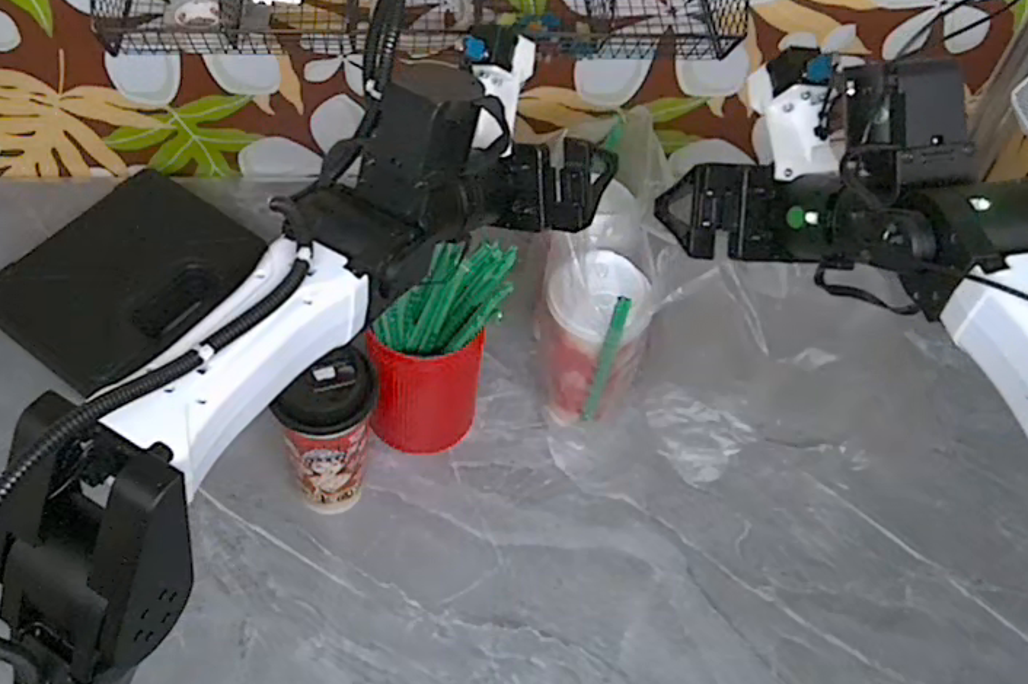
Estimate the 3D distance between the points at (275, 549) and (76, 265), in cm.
37.2
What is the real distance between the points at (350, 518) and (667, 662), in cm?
29.9
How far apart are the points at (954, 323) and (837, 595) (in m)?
0.438
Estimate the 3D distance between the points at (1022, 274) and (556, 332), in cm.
41.5
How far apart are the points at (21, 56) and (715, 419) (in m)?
0.798
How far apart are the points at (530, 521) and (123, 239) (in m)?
0.500
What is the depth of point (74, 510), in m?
0.567
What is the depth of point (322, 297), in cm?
61.8
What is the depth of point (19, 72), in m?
1.143
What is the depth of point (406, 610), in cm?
91.7
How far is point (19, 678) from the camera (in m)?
0.581
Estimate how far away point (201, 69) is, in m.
1.149
